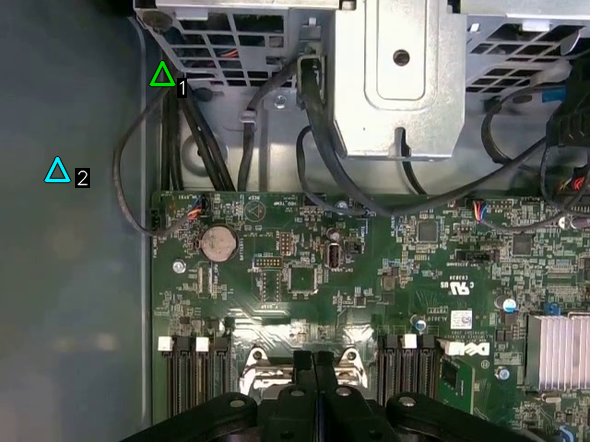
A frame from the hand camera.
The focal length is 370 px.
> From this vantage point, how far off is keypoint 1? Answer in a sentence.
From the viewpoint of this photo, keypoint 1 is 21.0 centimetres away.
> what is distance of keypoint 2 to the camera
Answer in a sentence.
Keypoint 2 lies at roughly 12.3 centimetres from the camera.
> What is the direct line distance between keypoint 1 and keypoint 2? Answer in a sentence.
The real-world distance between keypoint 1 and keypoint 2 is approximately 11.1 centimetres.
